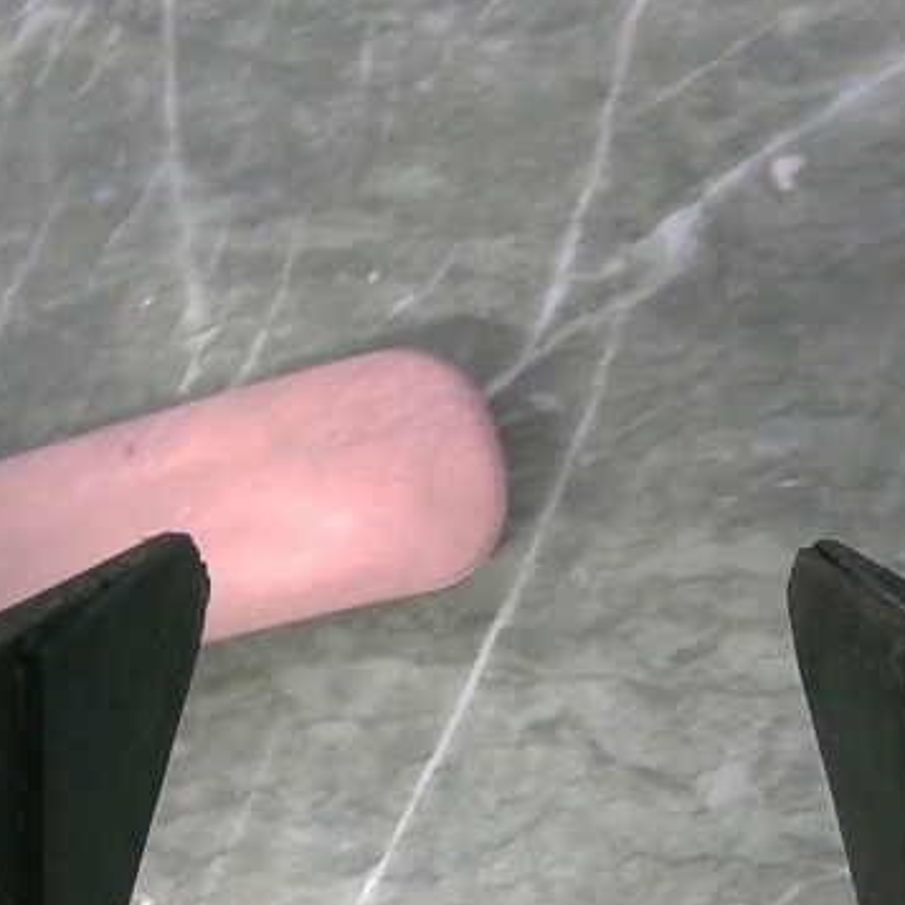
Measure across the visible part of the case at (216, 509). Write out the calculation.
True size ≈ 5.8 cm
Edge pixels: (190, 405), (247, 631)
Size in pixels = √((247 − 190)² + (631 − 405)²) = 233 px
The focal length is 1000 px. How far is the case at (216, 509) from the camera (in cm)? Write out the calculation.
Distance from the camera = focal length × true size ÷ size in pixels = 1000 × 5.8 ÷ 233 = 24.9 cm
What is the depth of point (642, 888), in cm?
24.5
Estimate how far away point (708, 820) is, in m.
0.244
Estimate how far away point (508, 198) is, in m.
0.276
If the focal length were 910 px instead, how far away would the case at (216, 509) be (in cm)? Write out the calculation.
Distance from the camera = focal length × true size ÷ size in pixels = 910 × 5.8 ÷ 233 = 22.7 cm
